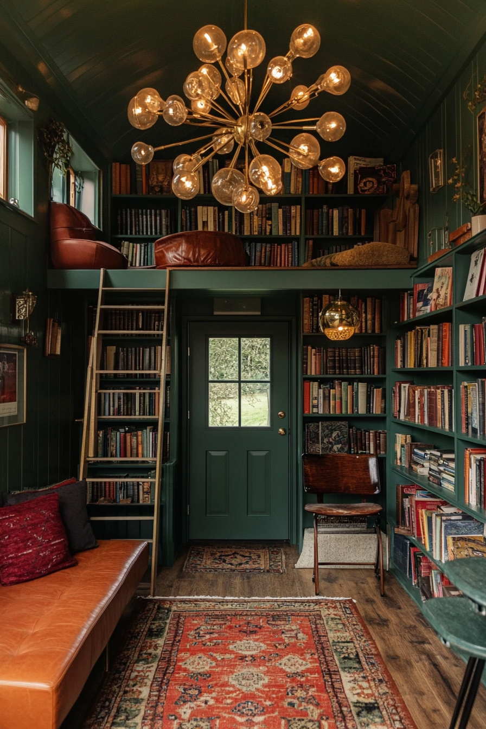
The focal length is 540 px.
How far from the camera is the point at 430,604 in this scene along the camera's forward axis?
2059mm

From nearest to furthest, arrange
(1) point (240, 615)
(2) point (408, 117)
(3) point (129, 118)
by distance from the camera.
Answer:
(3) point (129, 118) → (1) point (240, 615) → (2) point (408, 117)

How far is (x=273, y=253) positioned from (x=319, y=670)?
363 centimetres

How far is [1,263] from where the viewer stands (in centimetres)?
331

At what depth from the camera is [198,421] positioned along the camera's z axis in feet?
17.1

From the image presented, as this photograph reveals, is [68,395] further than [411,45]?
Yes

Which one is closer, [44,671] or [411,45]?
[44,671]

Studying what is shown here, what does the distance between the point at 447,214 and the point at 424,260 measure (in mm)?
539

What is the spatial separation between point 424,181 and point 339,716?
3.72 m

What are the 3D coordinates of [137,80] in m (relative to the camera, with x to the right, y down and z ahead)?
(-0.90, -2.44, 4.62)

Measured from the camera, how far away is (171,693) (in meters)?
2.66

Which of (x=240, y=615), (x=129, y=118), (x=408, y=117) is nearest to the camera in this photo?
(x=129, y=118)

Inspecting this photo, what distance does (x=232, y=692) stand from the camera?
2.67 m

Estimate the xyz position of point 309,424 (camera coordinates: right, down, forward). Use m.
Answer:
(0.61, 0.54, 4.90)

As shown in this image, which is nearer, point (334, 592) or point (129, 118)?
point (129, 118)

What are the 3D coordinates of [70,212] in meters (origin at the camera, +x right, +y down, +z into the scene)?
(-1.32, -1.16, 4.12)

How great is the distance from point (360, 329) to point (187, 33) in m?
2.79

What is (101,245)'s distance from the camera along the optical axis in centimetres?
422

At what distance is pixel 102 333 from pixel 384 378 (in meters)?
2.50

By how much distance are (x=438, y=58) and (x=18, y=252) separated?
3087mm

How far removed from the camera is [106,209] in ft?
17.0

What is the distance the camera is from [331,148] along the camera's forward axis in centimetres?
561

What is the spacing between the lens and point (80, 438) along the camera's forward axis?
4762mm
